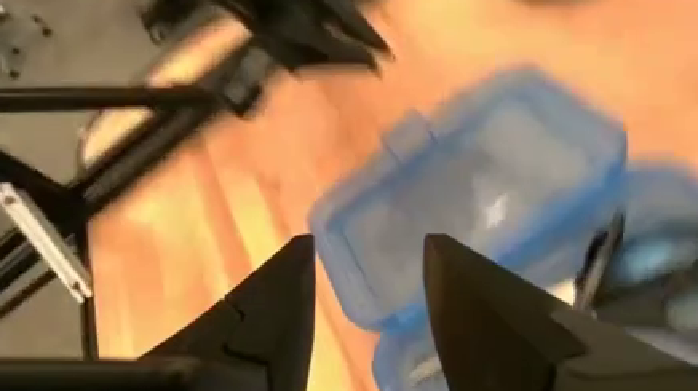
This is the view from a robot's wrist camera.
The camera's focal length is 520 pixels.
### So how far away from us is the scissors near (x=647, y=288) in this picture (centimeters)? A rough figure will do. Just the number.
28

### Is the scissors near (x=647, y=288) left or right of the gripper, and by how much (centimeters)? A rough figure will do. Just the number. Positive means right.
17

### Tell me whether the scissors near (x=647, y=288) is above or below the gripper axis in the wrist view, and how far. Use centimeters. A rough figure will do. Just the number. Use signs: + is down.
11

